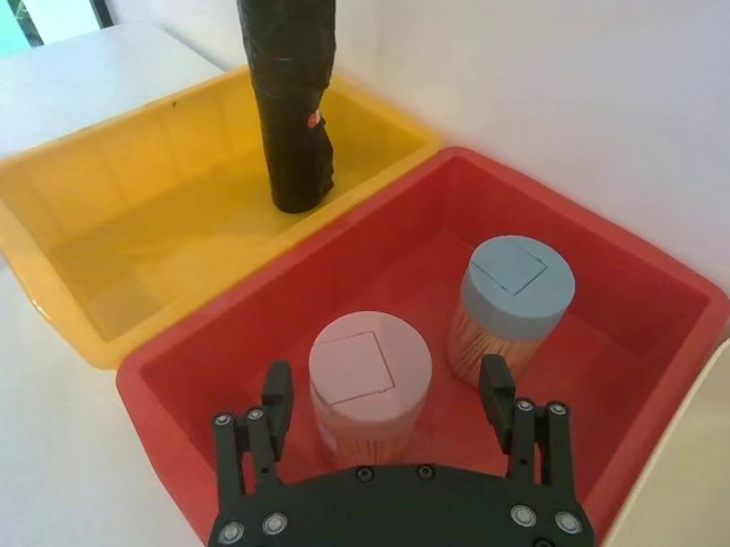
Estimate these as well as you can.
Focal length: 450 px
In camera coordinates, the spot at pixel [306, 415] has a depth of 250 mm.
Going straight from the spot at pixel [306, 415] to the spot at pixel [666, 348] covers 192 mm.
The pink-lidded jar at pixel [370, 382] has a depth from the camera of 176 mm.
